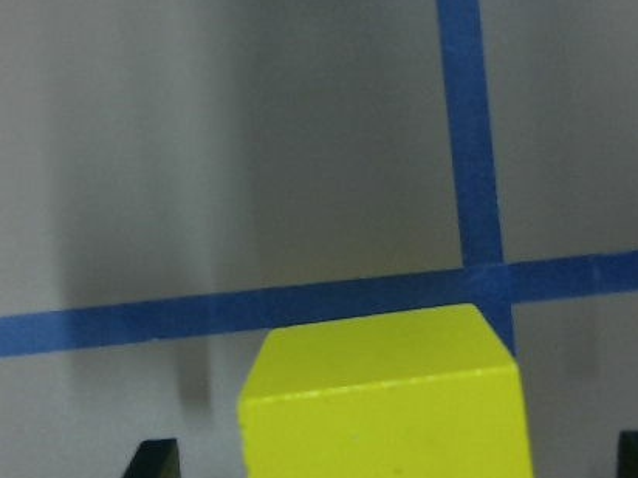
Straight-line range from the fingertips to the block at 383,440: 4cm.
